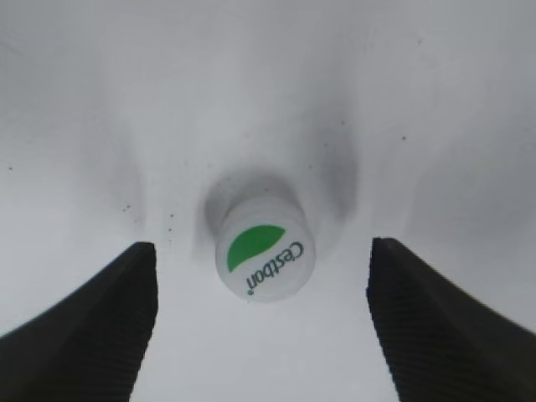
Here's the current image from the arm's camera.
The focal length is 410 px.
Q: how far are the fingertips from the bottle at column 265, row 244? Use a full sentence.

The straight-line distance between the gripper tips and the bottle at column 265, row 244 is 0.8 cm.

